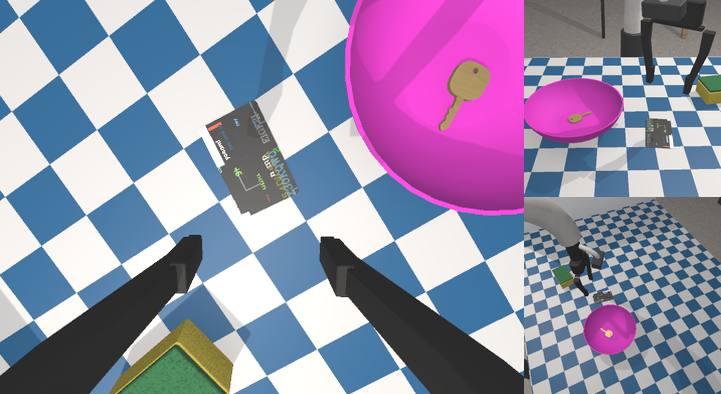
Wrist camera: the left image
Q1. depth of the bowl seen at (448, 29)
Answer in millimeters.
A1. Around 212 millimeters.

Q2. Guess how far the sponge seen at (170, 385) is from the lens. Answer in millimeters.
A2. It's roughly 223 millimeters from the lens.

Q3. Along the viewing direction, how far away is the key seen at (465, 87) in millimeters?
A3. I'd estimate 215 millimeters.

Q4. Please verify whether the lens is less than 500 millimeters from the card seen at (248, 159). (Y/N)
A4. Y

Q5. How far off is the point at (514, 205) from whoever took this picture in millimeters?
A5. The depth is 189 millimeters.

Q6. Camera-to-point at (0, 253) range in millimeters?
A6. Close to 247 millimeters.

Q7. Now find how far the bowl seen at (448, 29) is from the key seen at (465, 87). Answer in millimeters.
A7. Just about 45 millimeters.

